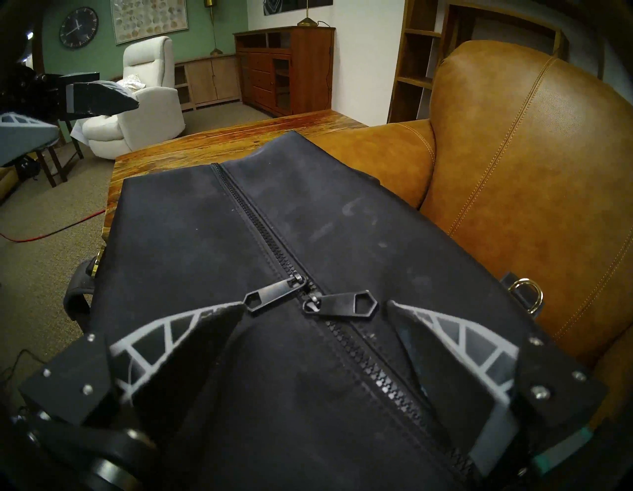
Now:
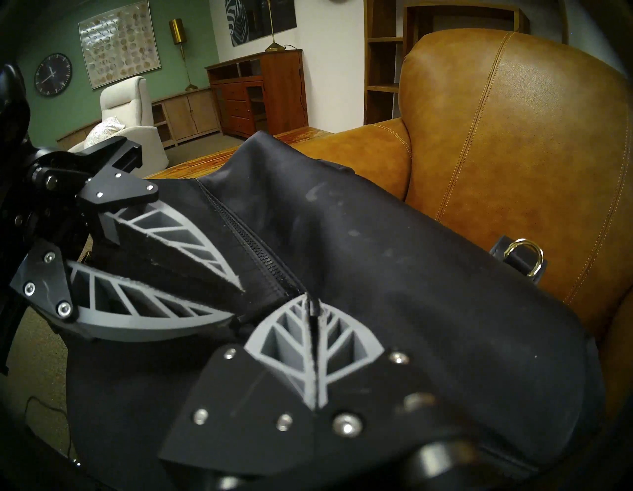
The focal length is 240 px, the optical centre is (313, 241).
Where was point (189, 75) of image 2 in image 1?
[215, 39]
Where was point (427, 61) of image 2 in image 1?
[465, 70]
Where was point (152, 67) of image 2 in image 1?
[179, 27]
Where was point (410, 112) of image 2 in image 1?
[439, 118]
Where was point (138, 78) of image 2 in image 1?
[163, 38]
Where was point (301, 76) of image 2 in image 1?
[331, 55]
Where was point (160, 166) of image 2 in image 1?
[176, 130]
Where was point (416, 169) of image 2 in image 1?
[436, 177]
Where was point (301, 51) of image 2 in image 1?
[334, 29]
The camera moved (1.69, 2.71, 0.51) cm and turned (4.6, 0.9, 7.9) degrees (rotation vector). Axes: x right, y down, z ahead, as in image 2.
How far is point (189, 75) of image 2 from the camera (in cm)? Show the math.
In image 1: (215, 39)
Lens distortion: too large to triangulate
Depth: about 321.8 cm
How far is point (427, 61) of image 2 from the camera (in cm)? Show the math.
In image 1: (465, 70)
Lens distortion: too large to triangulate
Depth: about 49.4 cm
